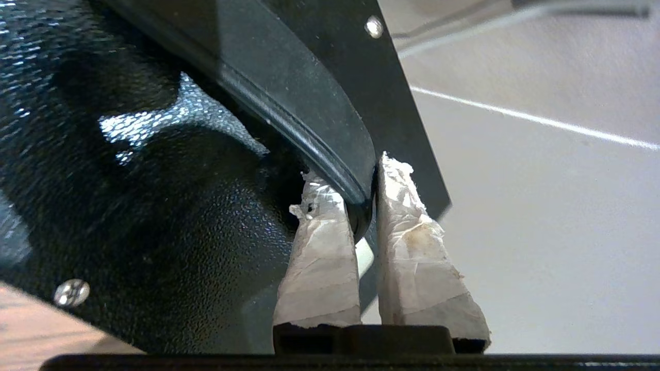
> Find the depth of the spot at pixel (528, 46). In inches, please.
Depth: 12.2 inches.
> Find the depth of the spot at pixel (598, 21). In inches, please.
Depth: 10.1 inches.
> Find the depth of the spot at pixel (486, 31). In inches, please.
Depth: 12.2 inches.
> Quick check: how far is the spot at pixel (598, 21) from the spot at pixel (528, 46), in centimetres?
Roughly 5.8 centimetres.
